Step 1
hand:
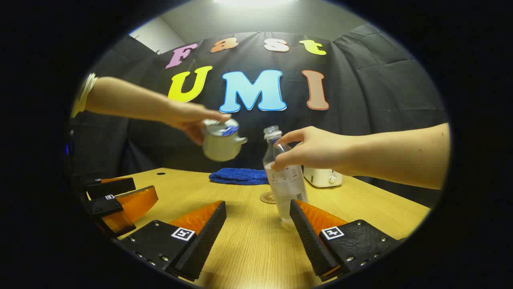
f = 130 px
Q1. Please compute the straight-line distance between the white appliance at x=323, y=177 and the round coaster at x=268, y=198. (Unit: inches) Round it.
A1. About 8 inches

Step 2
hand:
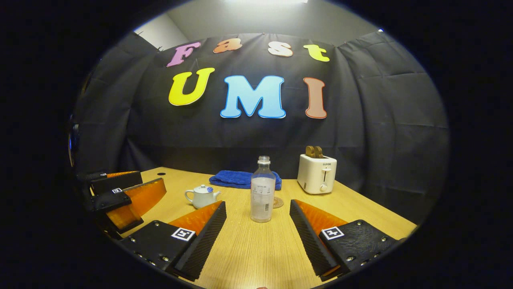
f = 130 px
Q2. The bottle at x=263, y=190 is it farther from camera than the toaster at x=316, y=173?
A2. No

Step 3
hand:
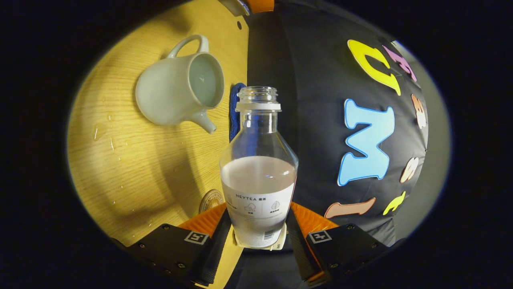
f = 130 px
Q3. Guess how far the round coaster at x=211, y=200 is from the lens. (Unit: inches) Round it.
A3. About 9 inches

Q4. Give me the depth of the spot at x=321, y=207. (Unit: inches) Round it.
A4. About 19 inches

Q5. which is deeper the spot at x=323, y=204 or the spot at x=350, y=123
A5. The spot at x=323, y=204

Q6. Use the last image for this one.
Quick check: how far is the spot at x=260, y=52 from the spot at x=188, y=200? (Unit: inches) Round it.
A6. About 22 inches

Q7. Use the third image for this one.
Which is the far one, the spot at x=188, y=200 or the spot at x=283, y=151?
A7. The spot at x=188, y=200

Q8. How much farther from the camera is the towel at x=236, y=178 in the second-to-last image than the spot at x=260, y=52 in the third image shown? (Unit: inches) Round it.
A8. 8 inches

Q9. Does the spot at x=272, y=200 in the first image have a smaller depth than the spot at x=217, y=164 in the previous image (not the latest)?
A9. Yes

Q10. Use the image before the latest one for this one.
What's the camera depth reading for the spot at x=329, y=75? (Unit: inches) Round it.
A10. About 25 inches

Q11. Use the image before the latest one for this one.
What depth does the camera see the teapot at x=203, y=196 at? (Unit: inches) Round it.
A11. About 12 inches

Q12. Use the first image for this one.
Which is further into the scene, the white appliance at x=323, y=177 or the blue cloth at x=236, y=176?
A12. The blue cloth

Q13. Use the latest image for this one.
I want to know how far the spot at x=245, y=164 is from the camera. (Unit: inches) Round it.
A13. About 3 inches

